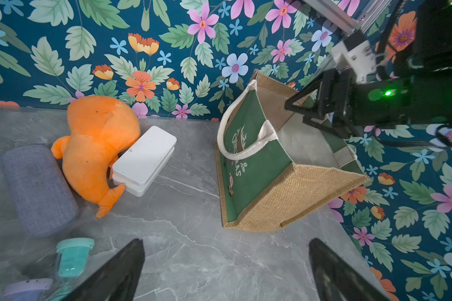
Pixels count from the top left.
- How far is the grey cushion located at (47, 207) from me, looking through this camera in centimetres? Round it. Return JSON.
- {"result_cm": 25}
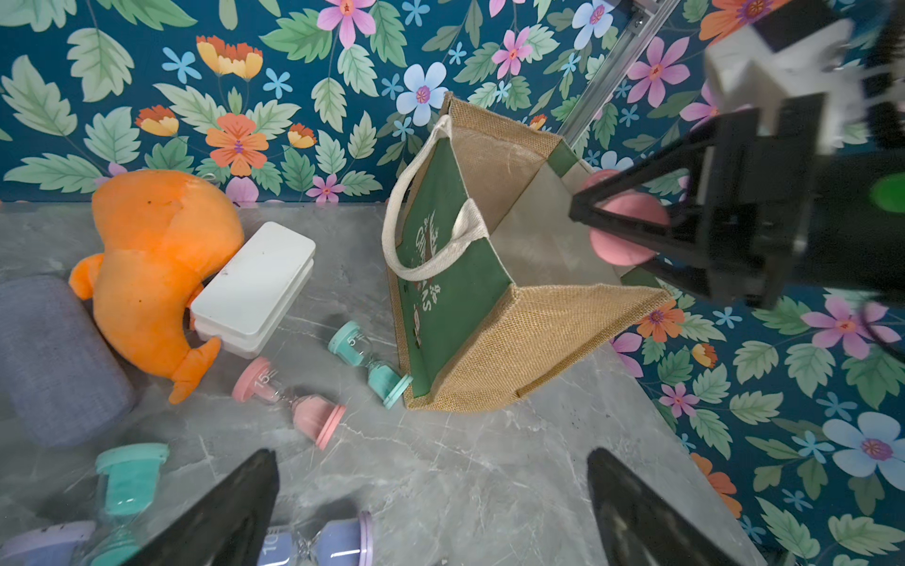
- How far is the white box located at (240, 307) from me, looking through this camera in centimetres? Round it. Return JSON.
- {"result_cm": 32}
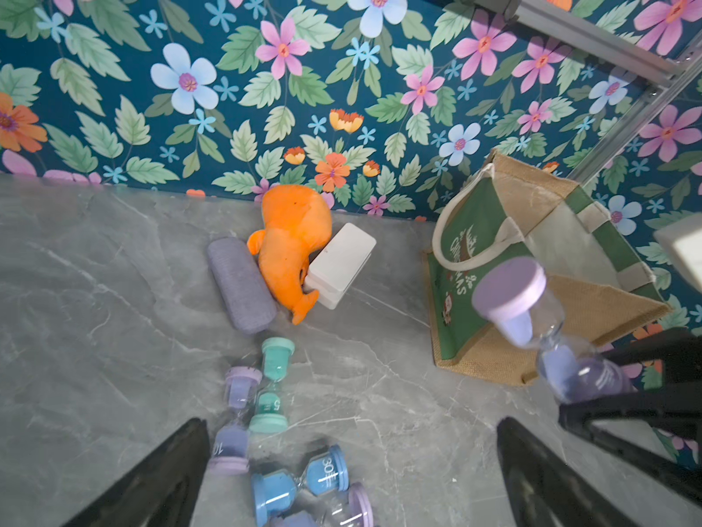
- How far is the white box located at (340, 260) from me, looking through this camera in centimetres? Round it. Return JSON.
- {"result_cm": 48}
